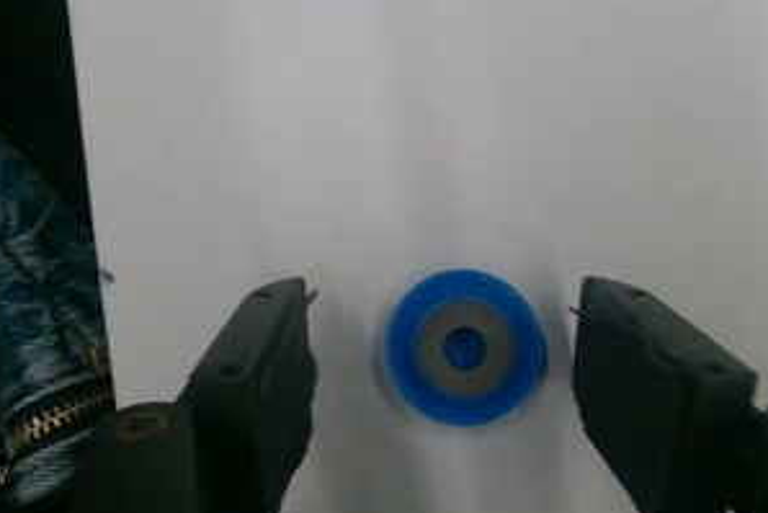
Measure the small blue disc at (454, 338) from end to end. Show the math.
Physical span ~ 2.9 cm
Edges: (408, 292), (519, 403)
Apparent span = sqrt((519 - 408)**2 + (403 - 292)**2) = 157 px
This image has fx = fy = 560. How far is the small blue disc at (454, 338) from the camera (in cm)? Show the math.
Depth = focal length * physical span / apparent span = 560 * 2.9 / 157 = 10.3 cm
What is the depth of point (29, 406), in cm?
14.4
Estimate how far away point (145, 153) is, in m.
0.116
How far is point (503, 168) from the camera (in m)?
0.114
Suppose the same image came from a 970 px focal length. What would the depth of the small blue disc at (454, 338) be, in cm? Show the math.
Depth = focal length * physical span / apparent span = 970 * 2.9 / 157 = 17.9 cm
